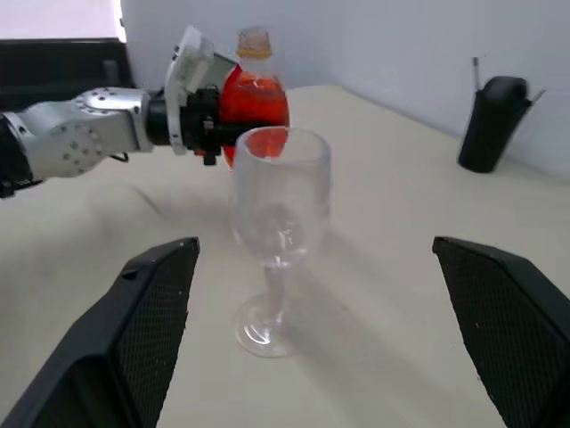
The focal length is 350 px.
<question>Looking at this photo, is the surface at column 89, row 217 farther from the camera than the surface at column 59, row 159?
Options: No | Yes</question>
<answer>Yes</answer>
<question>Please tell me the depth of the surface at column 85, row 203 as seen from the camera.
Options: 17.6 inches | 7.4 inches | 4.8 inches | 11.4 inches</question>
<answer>17.6 inches</answer>
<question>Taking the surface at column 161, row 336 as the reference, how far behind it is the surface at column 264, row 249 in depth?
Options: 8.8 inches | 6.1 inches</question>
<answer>6.1 inches</answer>
